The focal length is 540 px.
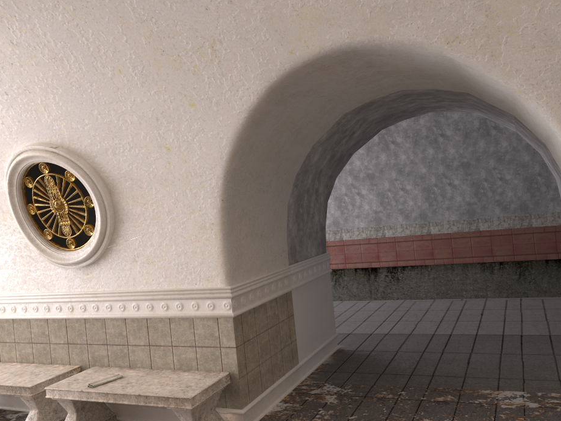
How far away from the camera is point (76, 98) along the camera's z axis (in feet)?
14.4

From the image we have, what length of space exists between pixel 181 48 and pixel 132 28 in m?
0.37

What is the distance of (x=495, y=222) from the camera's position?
37.1 feet

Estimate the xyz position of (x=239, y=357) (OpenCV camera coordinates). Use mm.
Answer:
(-351, 1244, 4562)

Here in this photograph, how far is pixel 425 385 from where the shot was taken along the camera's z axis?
524 cm

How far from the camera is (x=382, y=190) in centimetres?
1208

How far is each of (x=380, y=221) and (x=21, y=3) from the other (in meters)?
9.55

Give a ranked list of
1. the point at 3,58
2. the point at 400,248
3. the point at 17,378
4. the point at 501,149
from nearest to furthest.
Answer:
the point at 3,58, the point at 17,378, the point at 501,149, the point at 400,248

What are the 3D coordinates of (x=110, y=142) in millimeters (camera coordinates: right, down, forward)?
(-1445, -580, 4546)

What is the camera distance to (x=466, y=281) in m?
11.7

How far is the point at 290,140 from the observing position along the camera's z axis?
4.98m

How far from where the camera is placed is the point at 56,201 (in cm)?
503

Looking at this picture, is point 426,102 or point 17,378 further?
point 426,102

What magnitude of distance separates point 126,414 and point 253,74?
3379mm

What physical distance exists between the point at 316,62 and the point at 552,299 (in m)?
6.72

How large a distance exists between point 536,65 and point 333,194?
931cm

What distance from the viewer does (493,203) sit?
11266mm

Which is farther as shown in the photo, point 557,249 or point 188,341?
point 557,249

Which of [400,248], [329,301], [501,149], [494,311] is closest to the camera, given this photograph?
[329,301]

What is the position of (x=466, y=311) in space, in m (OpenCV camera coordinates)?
(2.84, 1.54, 8.27)

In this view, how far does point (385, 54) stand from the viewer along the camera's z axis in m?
3.72

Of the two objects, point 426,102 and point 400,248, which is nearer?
point 426,102

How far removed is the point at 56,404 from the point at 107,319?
92 centimetres
